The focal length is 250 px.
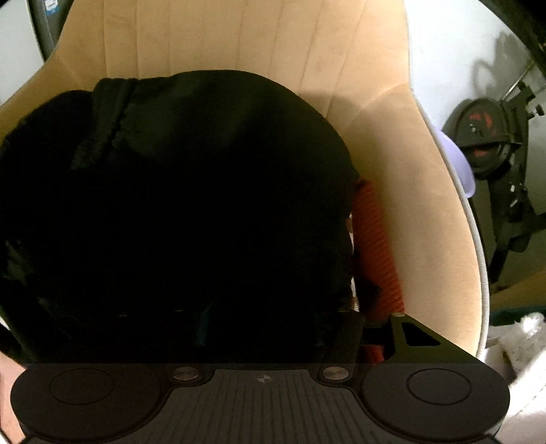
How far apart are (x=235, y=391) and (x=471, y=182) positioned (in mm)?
1342

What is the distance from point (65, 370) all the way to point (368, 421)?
7.4 centimetres

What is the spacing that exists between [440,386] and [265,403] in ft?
0.141

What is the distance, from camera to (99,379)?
0.152 feet

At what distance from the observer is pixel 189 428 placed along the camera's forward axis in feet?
0.126

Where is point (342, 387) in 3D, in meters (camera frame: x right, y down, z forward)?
(0.020, 0.035, 0.051)

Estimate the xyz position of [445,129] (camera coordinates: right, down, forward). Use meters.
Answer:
(1.174, -0.686, 1.186)

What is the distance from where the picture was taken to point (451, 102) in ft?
3.327

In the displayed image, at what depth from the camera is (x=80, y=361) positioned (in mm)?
51

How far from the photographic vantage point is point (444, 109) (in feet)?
3.498

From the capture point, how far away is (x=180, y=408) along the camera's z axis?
0.142ft

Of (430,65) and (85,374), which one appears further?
(430,65)

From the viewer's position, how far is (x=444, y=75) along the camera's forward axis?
87.8 centimetres

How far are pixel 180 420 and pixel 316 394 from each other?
30 millimetres

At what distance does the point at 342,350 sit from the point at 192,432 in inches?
1.85

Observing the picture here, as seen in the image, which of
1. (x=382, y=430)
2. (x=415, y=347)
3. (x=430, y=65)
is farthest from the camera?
(x=430, y=65)

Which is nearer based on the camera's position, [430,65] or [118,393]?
[118,393]

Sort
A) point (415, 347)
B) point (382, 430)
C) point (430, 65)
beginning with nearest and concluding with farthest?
point (382, 430)
point (415, 347)
point (430, 65)

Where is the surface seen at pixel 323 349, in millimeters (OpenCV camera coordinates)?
(19, 32, 68)

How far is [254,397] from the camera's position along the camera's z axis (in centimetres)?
4.9

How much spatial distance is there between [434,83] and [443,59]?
161 millimetres

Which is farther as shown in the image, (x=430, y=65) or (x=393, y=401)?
(x=430, y=65)

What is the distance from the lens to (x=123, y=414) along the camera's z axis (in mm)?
38
